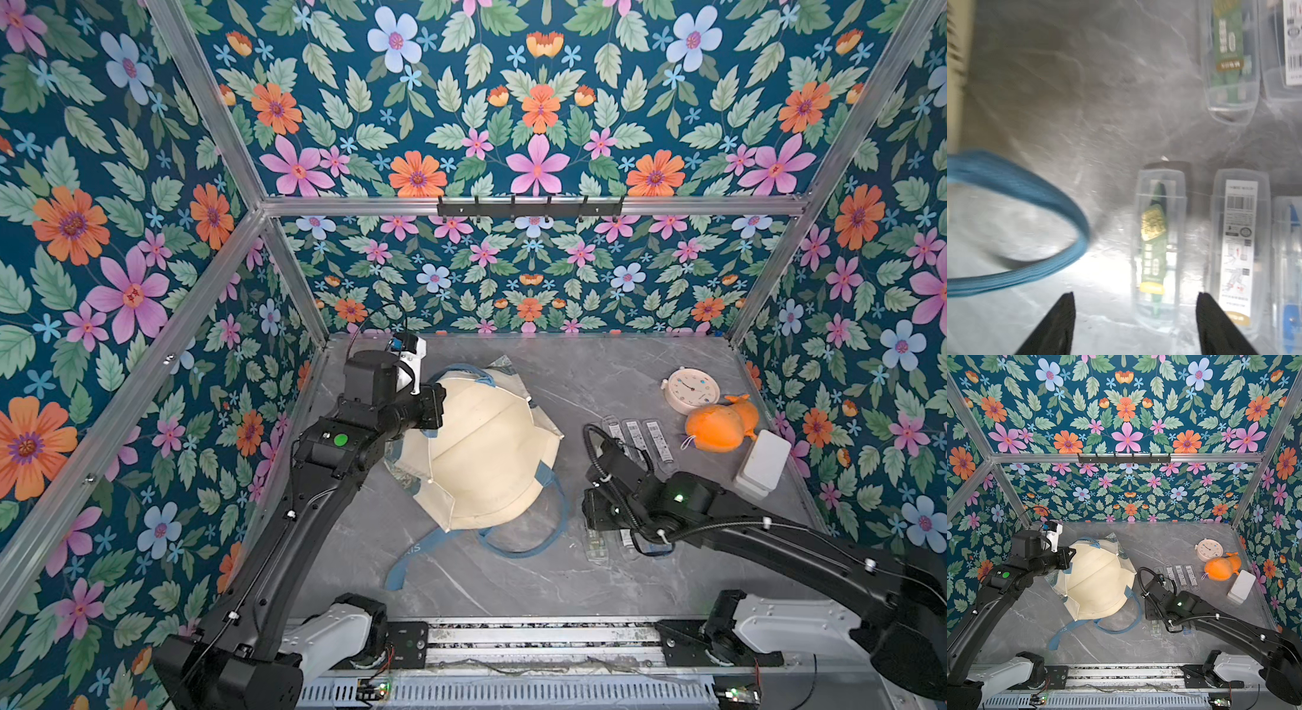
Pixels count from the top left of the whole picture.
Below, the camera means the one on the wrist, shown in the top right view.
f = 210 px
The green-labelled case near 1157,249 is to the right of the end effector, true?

Yes

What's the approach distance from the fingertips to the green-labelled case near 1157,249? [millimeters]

92

